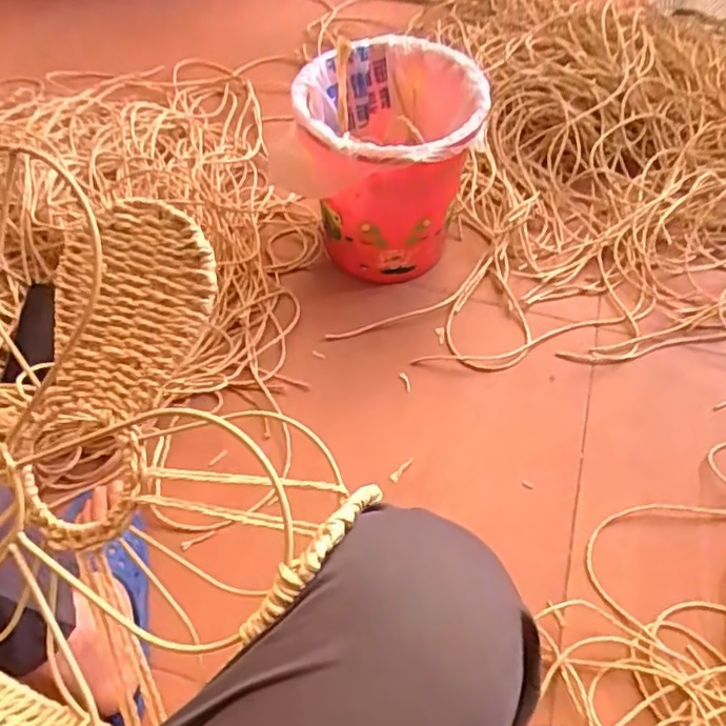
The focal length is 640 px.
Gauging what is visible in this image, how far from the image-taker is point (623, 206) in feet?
3.296

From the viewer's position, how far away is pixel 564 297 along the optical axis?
952 mm

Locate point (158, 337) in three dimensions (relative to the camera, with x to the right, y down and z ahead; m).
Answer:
(-0.128, -0.016, 0.403)

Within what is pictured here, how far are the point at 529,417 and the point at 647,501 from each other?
172 millimetres

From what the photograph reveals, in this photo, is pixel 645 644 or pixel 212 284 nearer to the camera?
pixel 212 284

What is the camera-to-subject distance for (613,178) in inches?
39.96

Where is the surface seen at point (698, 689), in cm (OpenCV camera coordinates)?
(33.8, 32.9, 64.9)

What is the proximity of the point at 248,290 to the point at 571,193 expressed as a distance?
527 mm

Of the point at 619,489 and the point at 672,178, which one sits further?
the point at 672,178

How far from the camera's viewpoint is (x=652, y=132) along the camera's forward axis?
102.2 cm

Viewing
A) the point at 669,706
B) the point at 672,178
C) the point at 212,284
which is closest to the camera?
the point at 212,284

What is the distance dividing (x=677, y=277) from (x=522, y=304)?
236mm

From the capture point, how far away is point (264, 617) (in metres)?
0.277

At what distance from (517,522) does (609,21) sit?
81.5 centimetres

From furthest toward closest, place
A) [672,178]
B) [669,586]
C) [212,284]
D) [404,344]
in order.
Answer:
[672,178] > [404,344] > [669,586] > [212,284]

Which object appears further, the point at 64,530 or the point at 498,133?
the point at 498,133

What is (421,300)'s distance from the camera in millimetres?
940

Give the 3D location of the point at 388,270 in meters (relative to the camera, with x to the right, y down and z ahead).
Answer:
(0.038, -0.136, 0.954)

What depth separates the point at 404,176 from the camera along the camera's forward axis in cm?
77.0

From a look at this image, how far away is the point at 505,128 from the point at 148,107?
0.578 meters

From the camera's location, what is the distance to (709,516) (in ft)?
2.525

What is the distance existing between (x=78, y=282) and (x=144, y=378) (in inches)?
3.12

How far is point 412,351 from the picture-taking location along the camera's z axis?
900 mm
